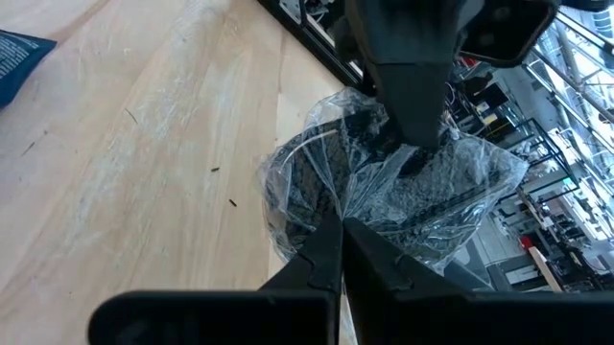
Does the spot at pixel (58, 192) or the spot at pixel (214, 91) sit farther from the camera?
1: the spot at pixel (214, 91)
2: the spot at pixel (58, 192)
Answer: 1
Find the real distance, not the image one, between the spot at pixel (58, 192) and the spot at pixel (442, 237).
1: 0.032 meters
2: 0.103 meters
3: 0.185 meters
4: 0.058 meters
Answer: 3
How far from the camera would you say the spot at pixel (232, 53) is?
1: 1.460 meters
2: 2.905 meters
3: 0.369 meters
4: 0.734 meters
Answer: 3
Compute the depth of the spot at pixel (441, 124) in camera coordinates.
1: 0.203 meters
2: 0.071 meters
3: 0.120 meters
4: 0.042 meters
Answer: 3
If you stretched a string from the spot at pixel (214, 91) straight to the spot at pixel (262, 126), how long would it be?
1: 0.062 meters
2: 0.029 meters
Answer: 1
